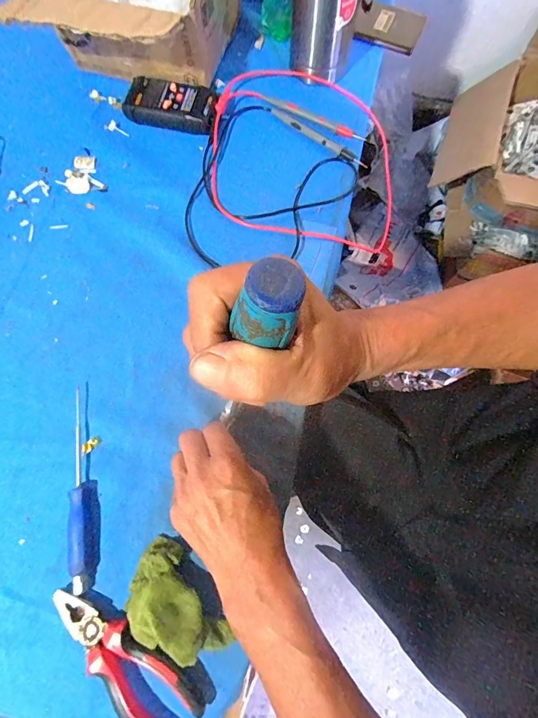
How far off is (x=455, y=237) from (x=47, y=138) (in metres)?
0.851

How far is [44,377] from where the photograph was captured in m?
0.409

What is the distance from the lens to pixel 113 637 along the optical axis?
328 mm

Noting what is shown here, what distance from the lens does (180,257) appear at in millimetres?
437

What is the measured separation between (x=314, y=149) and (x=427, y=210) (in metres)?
0.692

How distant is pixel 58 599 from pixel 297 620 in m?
0.219

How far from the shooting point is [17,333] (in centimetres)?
41.9

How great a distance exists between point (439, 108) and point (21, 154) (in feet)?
3.072

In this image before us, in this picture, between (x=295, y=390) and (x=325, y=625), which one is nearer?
(x=295, y=390)

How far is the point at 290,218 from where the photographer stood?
445 millimetres

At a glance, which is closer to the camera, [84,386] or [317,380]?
[317,380]

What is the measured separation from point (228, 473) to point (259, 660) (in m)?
0.129

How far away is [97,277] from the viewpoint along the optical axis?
43.7cm

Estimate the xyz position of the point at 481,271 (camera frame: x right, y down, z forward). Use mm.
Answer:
(515, -211, 916)

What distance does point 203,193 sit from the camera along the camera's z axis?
45.6cm

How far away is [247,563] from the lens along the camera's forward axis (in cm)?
28.5

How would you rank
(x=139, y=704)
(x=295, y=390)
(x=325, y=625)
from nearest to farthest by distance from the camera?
1. (x=295, y=390)
2. (x=139, y=704)
3. (x=325, y=625)

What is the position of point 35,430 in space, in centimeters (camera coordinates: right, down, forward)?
(-24.5, 7.5, 39.7)

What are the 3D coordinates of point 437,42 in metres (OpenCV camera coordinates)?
(0.363, -0.682, 0.815)

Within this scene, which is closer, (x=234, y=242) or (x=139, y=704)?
(x=139, y=704)

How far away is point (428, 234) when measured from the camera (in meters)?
1.034

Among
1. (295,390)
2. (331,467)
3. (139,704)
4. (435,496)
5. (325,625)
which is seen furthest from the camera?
(325,625)

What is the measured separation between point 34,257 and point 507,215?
0.872 m
